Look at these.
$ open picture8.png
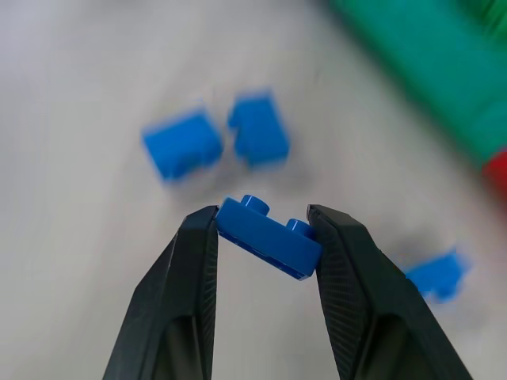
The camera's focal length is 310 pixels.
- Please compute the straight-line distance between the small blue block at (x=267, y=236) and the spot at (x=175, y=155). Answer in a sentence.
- The distance from the small blue block at (x=267, y=236) to the spot at (x=175, y=155) is 8.1cm.
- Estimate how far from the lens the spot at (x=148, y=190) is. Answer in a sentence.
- The scene depth at the spot at (x=148, y=190) is 16.3cm.
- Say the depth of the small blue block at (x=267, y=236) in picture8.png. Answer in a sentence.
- The small blue block at (x=267, y=236) in picture8.png is at a depth of 8.8cm.
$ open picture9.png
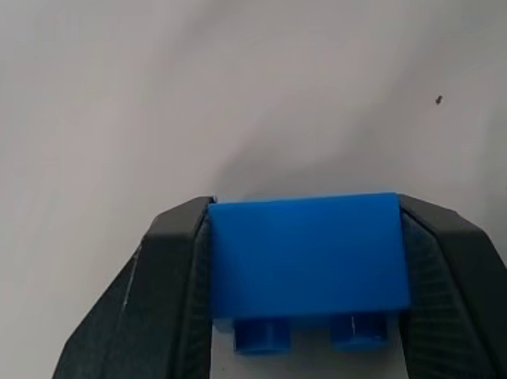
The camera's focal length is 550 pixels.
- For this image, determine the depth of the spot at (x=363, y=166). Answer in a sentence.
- The z-distance from the camera to the spot at (x=363, y=166) is 11.8cm.
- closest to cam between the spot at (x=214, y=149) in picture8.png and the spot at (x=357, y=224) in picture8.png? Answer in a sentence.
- Of the spot at (x=214, y=149) in picture8.png and the spot at (x=357, y=224) in picture8.png, the one in front from the camera's view is the spot at (x=357, y=224) in picture8.png.
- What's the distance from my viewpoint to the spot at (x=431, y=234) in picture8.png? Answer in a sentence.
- The z-distance from the camera to the spot at (x=431, y=234) in picture8.png is 14.6cm.
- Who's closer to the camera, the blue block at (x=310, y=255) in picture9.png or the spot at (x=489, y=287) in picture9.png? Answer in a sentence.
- Between the blue block at (x=310, y=255) in picture9.png and the spot at (x=489, y=287) in picture9.png, the lens is nearest to the spot at (x=489, y=287) in picture9.png.
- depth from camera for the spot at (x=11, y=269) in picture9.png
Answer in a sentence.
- Measured from the camera, the spot at (x=11, y=269) in picture9.png is 11.6cm away.
